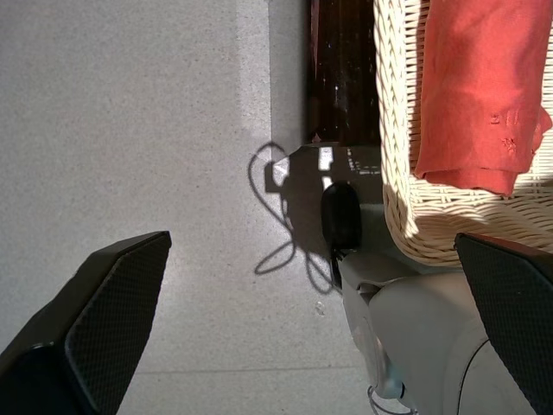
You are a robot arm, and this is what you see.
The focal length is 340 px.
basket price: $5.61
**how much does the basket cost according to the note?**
$5.61

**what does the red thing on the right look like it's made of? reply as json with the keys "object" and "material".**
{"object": "red folded cloth", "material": "fabric"}

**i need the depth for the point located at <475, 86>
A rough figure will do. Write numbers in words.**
twenty-two centimetres

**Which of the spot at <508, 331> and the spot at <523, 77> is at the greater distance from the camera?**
the spot at <523, 77>

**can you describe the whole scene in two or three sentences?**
the view looks down on a speckled grey surface, with two dark gripper fingers showing at the lower left and right edges. on the right there's a cream woven basket holding a folded red cloth, next to a dark brown glossy object at the top. below the basket is a rounded white and grey object with a black part, and a looping shadow falls on the surface beside it.

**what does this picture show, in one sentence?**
a gripper's view of a grey speckled surface with a woven basket holding a red cloth, a dark glossy brown object and a rounded whitish object on the right side.

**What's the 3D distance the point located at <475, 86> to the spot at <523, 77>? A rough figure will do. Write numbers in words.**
three centimetres

